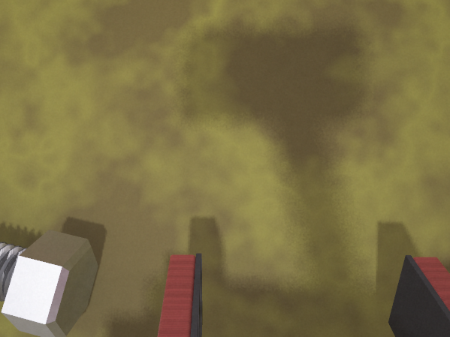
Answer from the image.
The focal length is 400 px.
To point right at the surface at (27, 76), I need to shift 8.9cm left and 4.0cm up.
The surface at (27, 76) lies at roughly 14.2cm from the camera.
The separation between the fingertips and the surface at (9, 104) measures 11.4cm.
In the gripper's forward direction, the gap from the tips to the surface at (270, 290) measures 1.5cm.
